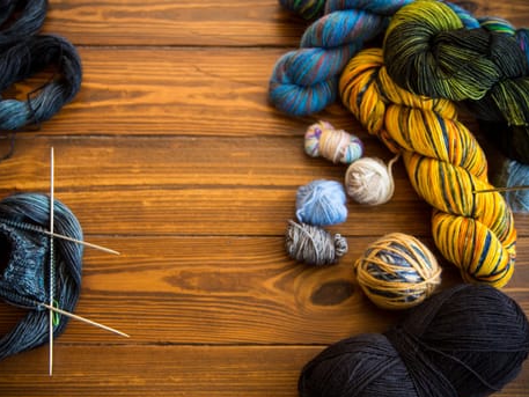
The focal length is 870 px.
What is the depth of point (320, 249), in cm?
77.3
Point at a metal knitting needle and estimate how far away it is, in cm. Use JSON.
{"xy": [51, 265], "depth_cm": 76.5}
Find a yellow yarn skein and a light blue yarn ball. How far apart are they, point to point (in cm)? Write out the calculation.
Yellow yarn skein: at (436, 169), depth ≈ 76.5 cm
Light blue yarn ball: at (321, 203), depth ≈ 77.6 cm
Offset in the image plane ≈ 10.5 cm
Depth offset = 77.6 - 76.5 = 1.1 cm
Distance = √(offset in the image plane² + depth offset²) = √(10.5² + 1.1²) = 10.6 cm
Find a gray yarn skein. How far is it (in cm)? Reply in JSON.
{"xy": [314, 244], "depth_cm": 77.2}
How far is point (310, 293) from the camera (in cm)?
78.8
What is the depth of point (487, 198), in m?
0.748
